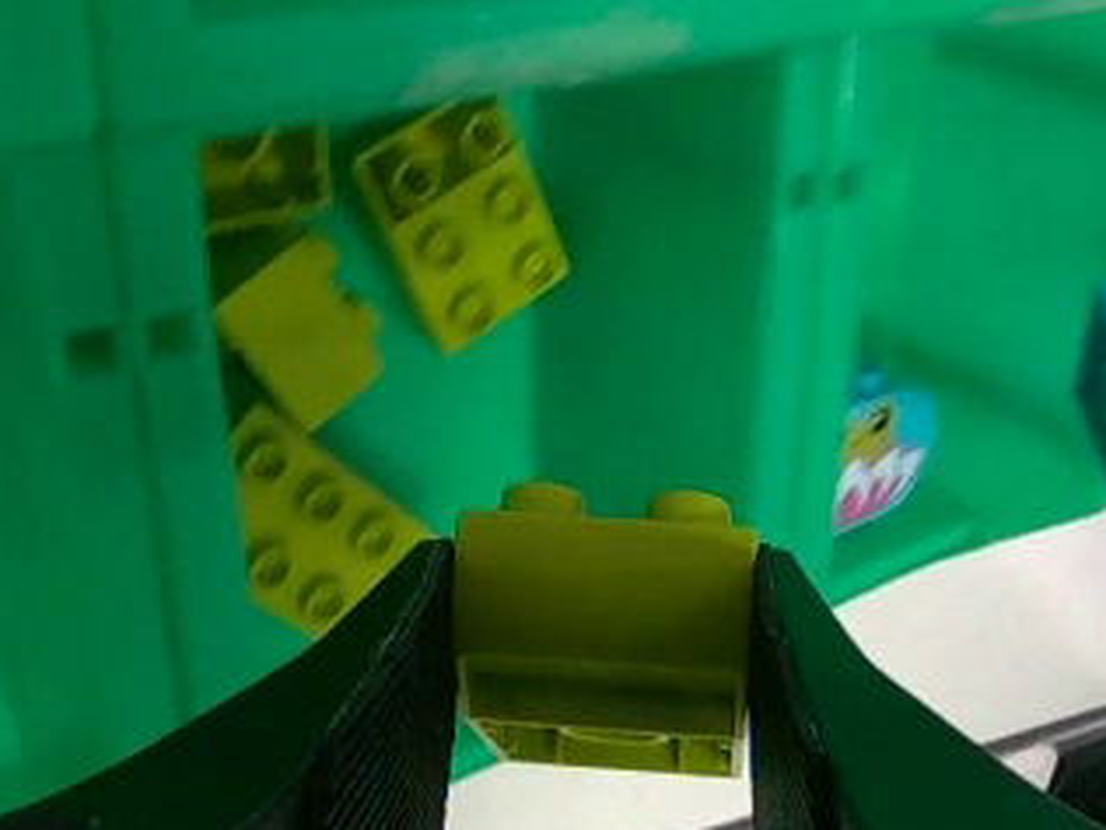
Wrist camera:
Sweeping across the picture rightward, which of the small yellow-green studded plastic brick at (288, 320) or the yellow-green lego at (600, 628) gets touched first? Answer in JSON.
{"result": "the small yellow-green studded plastic brick"}

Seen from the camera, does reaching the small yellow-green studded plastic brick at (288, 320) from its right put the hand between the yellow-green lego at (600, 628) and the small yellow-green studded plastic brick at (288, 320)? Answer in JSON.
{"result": "yes"}

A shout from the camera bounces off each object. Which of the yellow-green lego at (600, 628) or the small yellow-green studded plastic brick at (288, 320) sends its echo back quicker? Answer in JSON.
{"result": "the yellow-green lego"}

